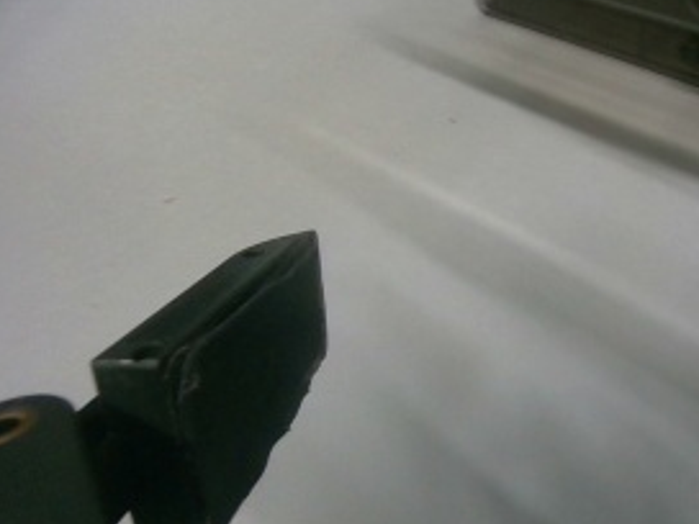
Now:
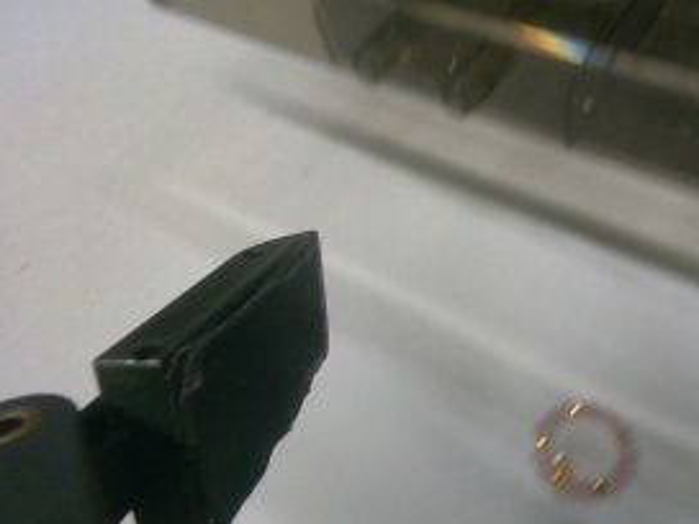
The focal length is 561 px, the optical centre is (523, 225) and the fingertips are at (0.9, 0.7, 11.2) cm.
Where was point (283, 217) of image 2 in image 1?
[428, 166]
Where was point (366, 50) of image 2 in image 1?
out of view
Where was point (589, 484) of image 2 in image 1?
out of view
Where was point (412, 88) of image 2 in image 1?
out of view
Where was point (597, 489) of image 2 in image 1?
out of view
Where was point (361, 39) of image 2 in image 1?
out of view
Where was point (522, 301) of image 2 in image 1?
out of view
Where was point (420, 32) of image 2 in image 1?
out of view
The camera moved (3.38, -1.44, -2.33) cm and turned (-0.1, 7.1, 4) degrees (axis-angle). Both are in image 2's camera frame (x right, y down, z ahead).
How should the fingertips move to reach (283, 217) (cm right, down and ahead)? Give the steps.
Same point in image 1: (428, 166)
Lens distortion: small
Corrected for the turn = (428, 166) rotated by (0.1, -7.1, -4) degrees = (351, 173)
Shift in x = 351 - 283 = 68 px
Pixels from centre = 351 - 523 = -172 px
Depth = (focal length × move right - pixels from centre × move ahead) / shift = (561 × 3.38 - (-172) × (-2.33)) / 68 = (1896.18 - 400.76) / 68 = 1495.42 / 68 = 22.0 cm
Right of the camera = (x - centre x) × depth / focal length = (283 - 523) × 22.0 / 561 = -9.4 cm
Down from the camera = (y - centre y) × depth / focal length = (217 - 225) × 22.0 / 561 = -0.3 cm
From the fingertips = (right, down, depth) - fingertips = (-9.4, -0.3, 22.0) - (0.9, 0.7, 11.2) = (-10.3, -1.0, 10.8) cm
Between the fingers? no
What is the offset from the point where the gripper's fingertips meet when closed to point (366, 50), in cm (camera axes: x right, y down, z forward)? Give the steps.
Same point in image 1: out of view, so can't triangulate
Depth ≈ 13.1 cm
Right of the camera = (x - centre x) × depth / focal length = (366 - 523) × 13.1 / 561 = -3.7 cm
Down from the camera = (y - centre y) × depth / focal length = (50 - 225) × 13.1 / 561 = -4.1 cm
From the fingertips = (right, down, depth) - fingertips = (-3.7, -4.1, 13.1) - (0.9, 0.7, 11.2) = (-4.6, -4.8, 1.9) cm
Between the fingers? no
